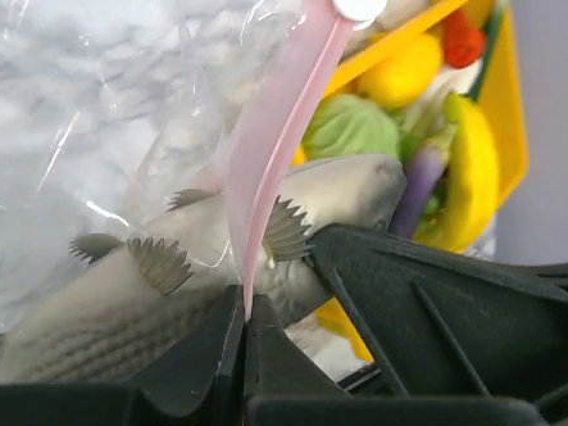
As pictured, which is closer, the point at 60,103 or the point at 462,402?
the point at 462,402

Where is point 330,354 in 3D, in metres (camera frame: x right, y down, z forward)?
(0.047, 0.145, 0.507)

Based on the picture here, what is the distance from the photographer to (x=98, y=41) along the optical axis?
1.032 feet

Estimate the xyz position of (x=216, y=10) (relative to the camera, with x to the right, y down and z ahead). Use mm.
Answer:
(-50, -148, 375)

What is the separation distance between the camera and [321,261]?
164 millimetres

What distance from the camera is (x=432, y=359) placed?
0.530 feet

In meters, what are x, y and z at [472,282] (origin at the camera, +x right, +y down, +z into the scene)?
(0.060, 0.022, 0.161)

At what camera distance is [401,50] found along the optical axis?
0.45 metres

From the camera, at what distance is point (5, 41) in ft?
0.91

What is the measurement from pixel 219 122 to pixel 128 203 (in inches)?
3.79

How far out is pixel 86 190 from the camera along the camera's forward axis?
31.7cm

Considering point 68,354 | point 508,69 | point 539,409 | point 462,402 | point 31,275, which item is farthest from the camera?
point 508,69

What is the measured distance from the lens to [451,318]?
0.16 meters

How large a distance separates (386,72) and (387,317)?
1.050 feet

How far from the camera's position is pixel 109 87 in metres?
0.32

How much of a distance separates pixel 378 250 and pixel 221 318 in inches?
2.68

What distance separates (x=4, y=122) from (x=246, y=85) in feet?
0.60

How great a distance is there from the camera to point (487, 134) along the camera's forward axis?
19.42 inches

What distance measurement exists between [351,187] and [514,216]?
675 mm

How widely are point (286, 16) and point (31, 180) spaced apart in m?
0.25

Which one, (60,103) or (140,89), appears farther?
(140,89)

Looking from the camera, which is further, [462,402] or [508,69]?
[508,69]

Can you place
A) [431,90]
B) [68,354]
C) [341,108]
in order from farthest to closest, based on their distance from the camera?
[431,90] > [341,108] > [68,354]
